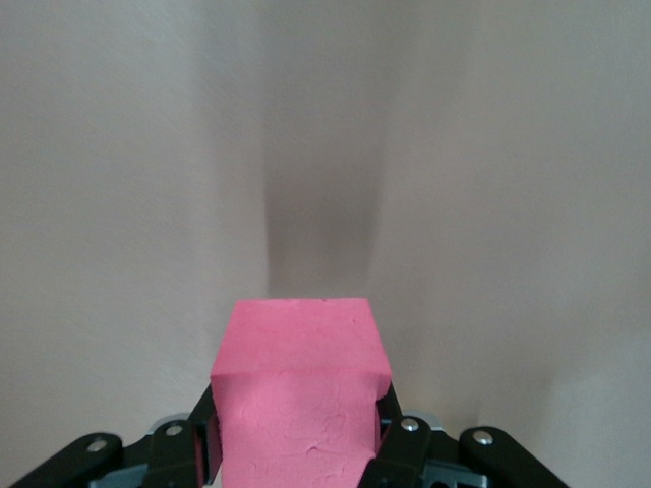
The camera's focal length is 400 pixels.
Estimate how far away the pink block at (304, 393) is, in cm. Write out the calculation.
Real size ≈ 5.6 cm
Endpoints: (214, 393), (386, 393)
Apparent size = 386 - 214 = 172 px
Distance from the camera = focal length * real size / apparent size = 400 * 5.6 / 172 = 13.0 cm
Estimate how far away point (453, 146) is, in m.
0.239
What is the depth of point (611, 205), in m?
0.269
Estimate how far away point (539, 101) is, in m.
0.241
